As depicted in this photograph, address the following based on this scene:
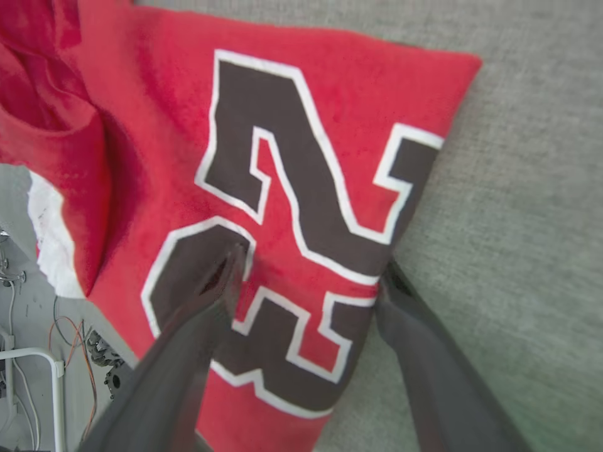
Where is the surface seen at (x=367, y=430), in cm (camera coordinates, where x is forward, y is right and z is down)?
(10.5, 2.2, 7.0)

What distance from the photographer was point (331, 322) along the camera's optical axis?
3.60 inches

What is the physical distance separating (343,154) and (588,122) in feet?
0.181

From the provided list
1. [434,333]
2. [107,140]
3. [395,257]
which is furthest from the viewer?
[107,140]

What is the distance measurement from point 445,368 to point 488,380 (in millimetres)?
30

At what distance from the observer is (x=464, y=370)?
64mm

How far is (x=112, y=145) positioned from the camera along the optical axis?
0.138 meters

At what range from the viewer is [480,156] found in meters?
0.079

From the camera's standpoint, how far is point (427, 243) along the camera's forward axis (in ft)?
0.286

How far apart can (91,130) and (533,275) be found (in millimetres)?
164

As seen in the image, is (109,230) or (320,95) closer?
(320,95)

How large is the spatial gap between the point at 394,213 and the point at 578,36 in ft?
0.184

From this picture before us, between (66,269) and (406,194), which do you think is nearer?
(406,194)

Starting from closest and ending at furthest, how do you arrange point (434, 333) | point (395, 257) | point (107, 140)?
point (434, 333) → point (395, 257) → point (107, 140)

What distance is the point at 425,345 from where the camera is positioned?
0.230 ft

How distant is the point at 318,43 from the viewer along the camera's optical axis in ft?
0.278

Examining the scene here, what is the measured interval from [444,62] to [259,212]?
0.066 metres

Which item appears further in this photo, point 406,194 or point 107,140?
point 107,140

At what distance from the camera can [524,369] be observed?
0.079m

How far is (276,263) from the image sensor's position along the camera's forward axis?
10.0 centimetres

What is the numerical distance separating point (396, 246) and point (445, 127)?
0.035 meters

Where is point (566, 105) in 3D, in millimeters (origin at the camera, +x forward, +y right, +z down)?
(69, 60, -27)

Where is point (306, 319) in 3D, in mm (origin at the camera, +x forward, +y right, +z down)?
(94, 1, 28)
